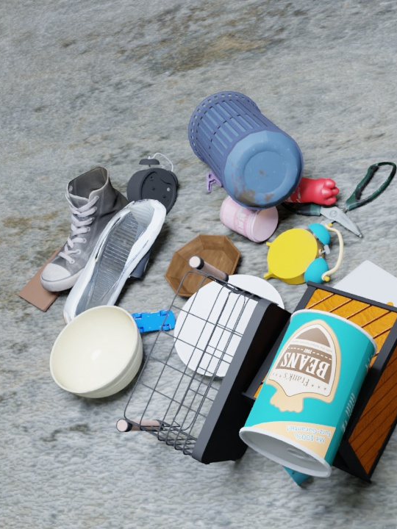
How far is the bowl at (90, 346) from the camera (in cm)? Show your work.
Opposite edges: (50, 354), (143, 354)
True size across the view ≈ 14.5 cm
Apparent size = 143 − 50 = 93 px
Focal length ≈ 670 px
Depth = focal length × true size / apparent size = 670 × 14.5 / 93 = 104.5 cm
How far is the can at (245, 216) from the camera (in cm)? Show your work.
Opposite edges: (220, 213), (276, 227)
True size across the view ≈ 9.6 cm
Apparent size = √((276 − 220)² + (227 − 213)²) = 58 px
Depth = focal length × true size / apparent size = 670 × 9.6 / 58 = 110.9 cm
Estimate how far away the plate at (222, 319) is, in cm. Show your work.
Opposite edges: (262, 278), (185, 366)
True size across the view ≈ 17.5 cm
Apparent size = √((262 − 185)² + (366 − 278)²) = 117 px
Depth = focal length × true size / apparent size = 670 × 17.5 / 117 = 100.2 cm
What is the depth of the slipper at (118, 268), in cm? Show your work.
Opposite edges: (148, 199), (69, 322)
True size across the view ≈ 25.4 cm
Apparent size = √((148 − 69)² + (322 − 199)²) = 146 px
Depth = focal length × true size / apparent size = 670 × 25.4 / 146 = 116.6 cm
